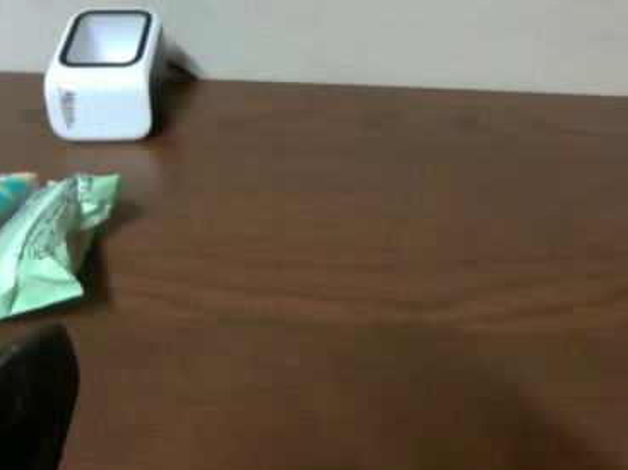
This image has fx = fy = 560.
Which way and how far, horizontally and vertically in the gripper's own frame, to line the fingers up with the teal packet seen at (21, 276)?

17.8 centimeters to the left and 10.5 centimeters down

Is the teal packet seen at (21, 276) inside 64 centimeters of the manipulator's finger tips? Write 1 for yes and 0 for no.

1

